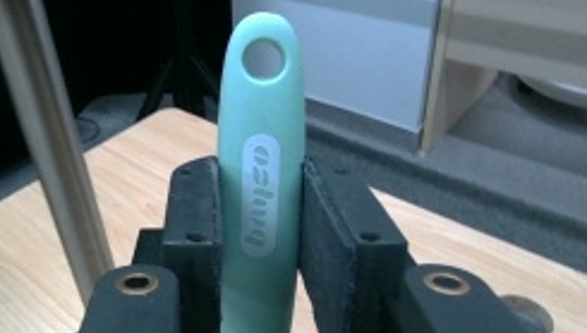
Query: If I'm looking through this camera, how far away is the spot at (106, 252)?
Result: The spot at (106, 252) has a depth from the camera of 0.209 m.
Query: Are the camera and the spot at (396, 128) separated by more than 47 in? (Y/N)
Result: Y.
